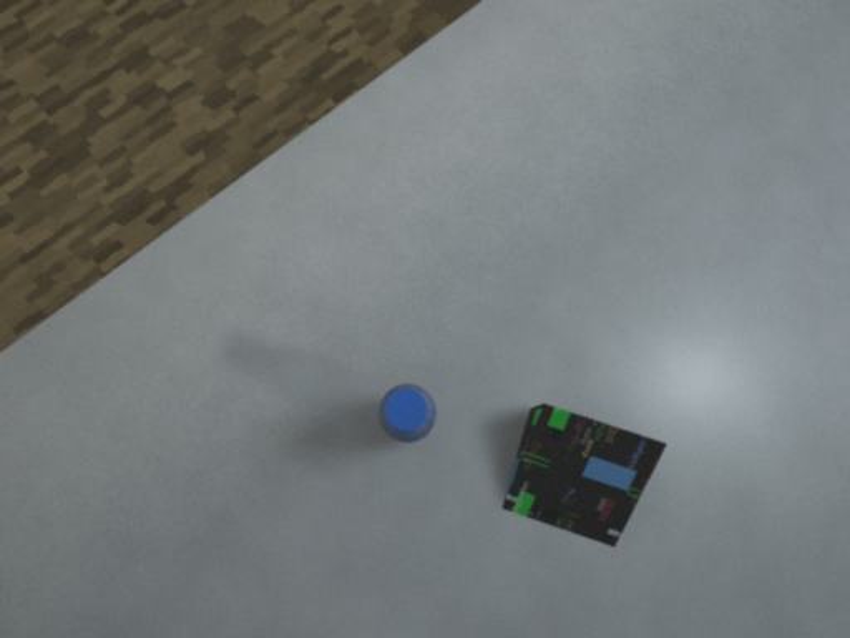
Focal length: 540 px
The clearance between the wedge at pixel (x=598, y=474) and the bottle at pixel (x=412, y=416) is 8.2 cm.
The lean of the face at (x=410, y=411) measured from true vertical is 90°.
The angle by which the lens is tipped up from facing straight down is 13°.
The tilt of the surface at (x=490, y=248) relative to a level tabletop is 0°.
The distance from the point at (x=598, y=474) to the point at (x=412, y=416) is 18.5 cm.
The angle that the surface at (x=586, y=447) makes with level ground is 32°.
